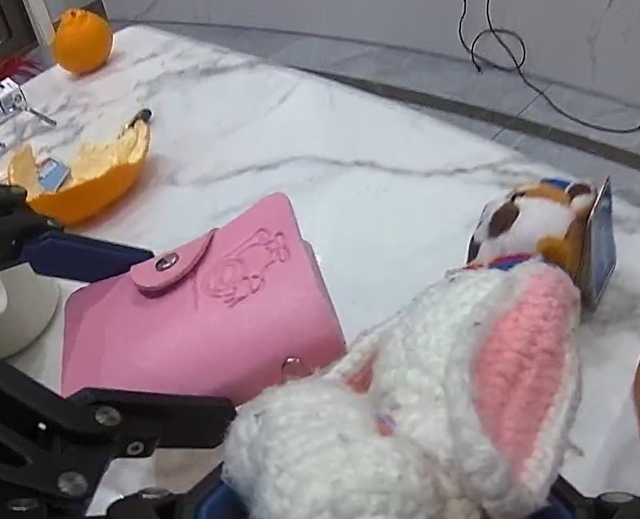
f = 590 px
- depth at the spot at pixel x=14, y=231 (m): 0.20
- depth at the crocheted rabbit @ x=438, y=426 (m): 0.10
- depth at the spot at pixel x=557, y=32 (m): 1.20
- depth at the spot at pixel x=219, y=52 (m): 0.67
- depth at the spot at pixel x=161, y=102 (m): 0.60
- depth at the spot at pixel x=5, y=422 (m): 0.13
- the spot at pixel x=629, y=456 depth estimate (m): 0.23
